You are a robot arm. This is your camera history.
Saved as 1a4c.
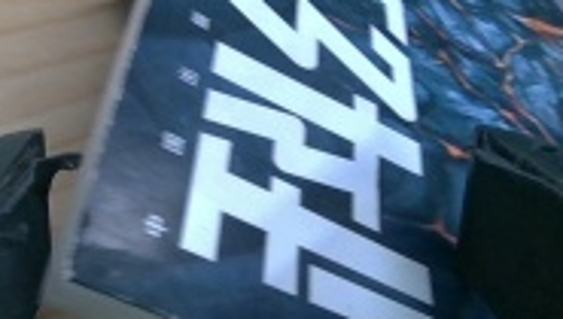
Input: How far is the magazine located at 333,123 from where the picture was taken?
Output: 9.3 cm
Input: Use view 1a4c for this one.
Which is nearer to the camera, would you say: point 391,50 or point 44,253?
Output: point 44,253
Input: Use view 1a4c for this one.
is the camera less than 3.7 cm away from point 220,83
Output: no
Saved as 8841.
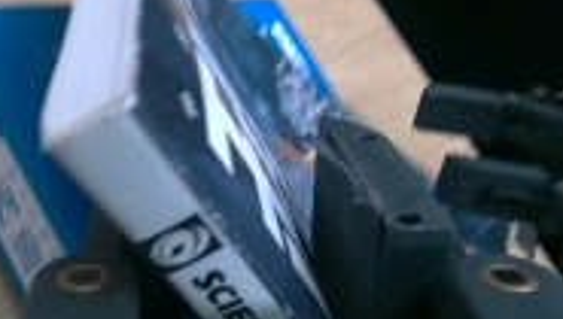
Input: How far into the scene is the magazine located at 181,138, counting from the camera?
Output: 6.6 cm
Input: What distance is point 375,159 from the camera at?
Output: 9.2 cm
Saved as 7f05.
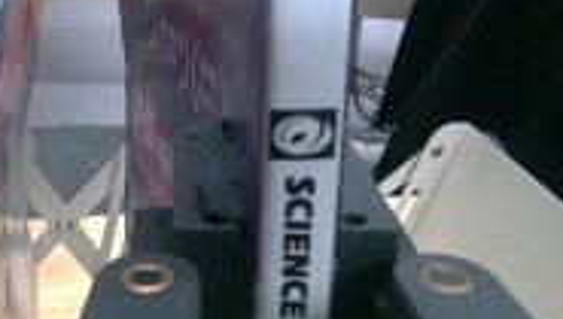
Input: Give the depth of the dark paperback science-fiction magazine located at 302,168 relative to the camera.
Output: 6.9 cm
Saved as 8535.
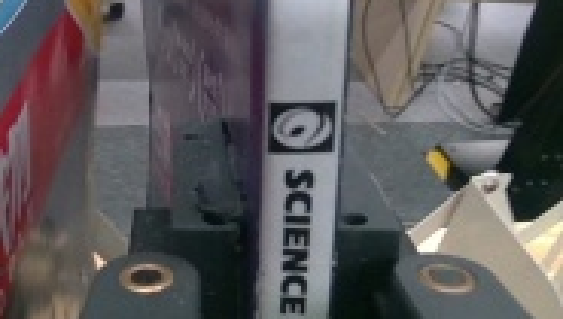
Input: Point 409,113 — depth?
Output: 193.8 cm
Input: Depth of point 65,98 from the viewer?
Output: 17.5 cm
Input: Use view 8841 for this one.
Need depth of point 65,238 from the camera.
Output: 15.5 cm
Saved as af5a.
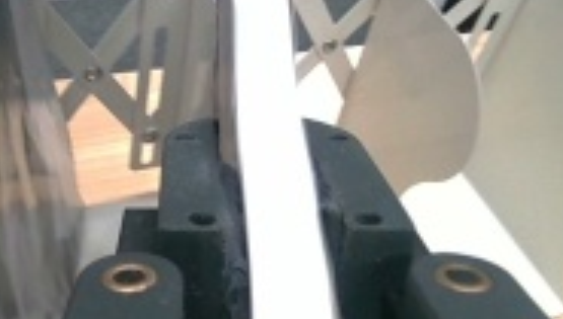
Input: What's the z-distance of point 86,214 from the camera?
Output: 37.3 cm
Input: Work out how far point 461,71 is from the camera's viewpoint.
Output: 31.3 cm
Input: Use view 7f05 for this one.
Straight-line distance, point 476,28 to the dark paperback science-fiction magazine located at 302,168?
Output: 157.6 cm
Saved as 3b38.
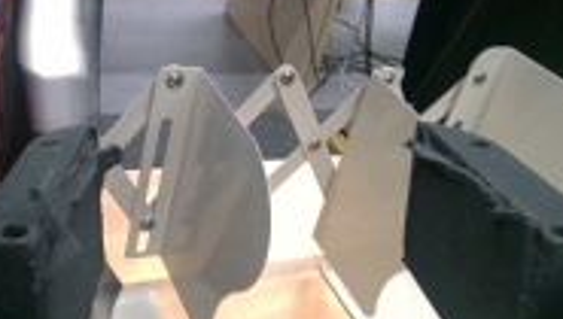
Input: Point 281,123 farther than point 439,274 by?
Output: 176.6 cm
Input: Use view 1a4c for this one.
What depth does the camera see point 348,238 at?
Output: 9.0 cm
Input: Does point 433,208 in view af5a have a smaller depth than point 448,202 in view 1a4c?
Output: no
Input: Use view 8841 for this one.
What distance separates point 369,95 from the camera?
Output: 46.1 cm
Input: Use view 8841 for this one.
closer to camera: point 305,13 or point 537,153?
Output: point 537,153
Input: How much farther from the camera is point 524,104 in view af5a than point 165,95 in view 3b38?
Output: 7.3 cm
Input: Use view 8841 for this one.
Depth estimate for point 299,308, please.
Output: 8.0 cm
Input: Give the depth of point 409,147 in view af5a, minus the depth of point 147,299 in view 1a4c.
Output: 29.6 cm
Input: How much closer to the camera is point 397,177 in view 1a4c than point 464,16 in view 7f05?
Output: 146.5 cm
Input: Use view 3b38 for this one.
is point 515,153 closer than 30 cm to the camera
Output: no
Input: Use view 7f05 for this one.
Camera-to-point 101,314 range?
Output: 6.5 cm
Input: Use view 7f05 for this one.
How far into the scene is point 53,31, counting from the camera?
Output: 196.8 cm
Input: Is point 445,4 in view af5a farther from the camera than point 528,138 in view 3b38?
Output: yes
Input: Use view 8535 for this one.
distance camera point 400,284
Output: 7.4 cm
